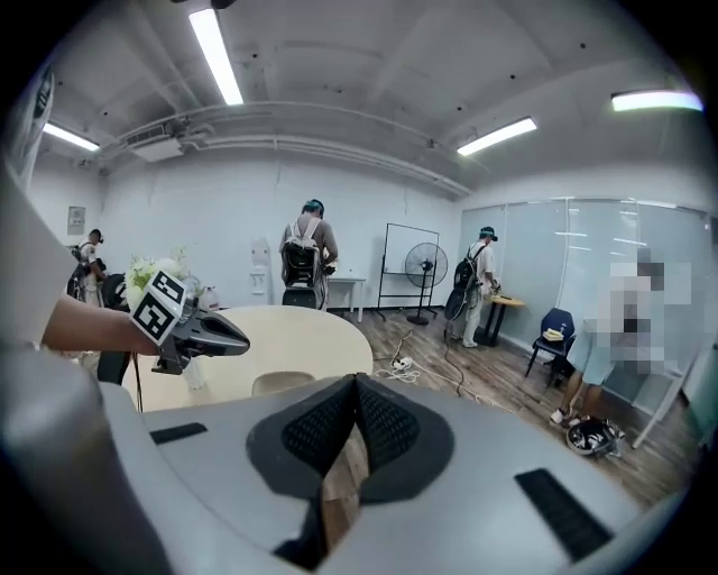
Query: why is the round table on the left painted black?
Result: it isn't black, the round table has a pale cream or light wood-coloured top.
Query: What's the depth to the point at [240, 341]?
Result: That's 0.8 ft.
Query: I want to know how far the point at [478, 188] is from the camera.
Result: I'd say 9.1 ft.
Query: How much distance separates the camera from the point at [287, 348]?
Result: Maybe 2.1 ft.
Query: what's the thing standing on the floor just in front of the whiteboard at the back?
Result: a black pedestal fan
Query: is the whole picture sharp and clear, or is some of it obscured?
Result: not all of it, the person on the right is pixelated and the corners are blacked out by the fisheye view.
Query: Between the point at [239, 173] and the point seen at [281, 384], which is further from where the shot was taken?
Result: I think the point at [239, 173].
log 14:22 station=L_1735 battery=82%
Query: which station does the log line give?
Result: the log line gives the station as L_1735.
